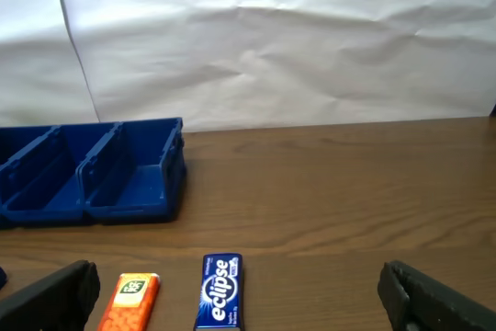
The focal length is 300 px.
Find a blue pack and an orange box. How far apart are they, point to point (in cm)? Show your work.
Blue pack: pixel (220, 297), depth ≈ 25.9 cm
Orange box: pixel (129, 309), depth ≈ 25.8 cm
Gap in the image plane ≈ 8.0 cm
Depth gap = 25.9 - 25.8 = 0.1 cm
Total distance = √(gap in the image plane² + depth gap²) = √(8.0² + 0.1²) = 8.0 cm
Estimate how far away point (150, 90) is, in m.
0.58
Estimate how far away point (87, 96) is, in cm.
57.8
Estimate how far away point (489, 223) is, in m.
0.35
